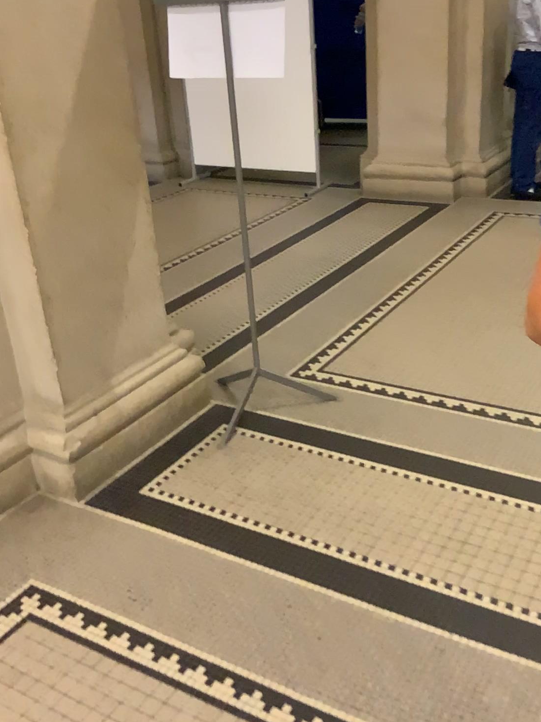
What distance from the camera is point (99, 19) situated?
2401mm

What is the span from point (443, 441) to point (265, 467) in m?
0.62

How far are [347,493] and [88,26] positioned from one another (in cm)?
162

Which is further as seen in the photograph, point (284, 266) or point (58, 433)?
point (284, 266)

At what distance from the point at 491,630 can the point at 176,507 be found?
1040mm

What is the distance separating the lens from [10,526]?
2.49m

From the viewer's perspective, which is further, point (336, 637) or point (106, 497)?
point (106, 497)

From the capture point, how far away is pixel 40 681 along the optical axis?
1.89 metres

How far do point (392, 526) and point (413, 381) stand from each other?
3.03 ft

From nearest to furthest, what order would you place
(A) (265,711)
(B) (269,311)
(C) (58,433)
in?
1. (A) (265,711)
2. (C) (58,433)
3. (B) (269,311)

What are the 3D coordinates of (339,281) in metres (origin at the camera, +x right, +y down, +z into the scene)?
(0.37, -0.42, 4.23)

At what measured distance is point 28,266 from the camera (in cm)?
236

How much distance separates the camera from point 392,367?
3270 millimetres

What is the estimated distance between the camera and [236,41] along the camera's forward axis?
251cm

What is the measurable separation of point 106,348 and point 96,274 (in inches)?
10.3

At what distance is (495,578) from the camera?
2.08 metres

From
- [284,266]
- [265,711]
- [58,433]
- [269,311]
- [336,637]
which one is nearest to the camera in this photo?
[265,711]

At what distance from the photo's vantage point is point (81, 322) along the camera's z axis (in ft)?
8.38

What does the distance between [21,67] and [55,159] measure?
0.27 m

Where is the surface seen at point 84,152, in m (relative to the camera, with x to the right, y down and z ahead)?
(-0.57, -0.64, 2.45)

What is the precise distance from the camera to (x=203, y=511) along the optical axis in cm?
248

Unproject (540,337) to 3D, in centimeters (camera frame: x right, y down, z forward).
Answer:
(33, -3, 96)
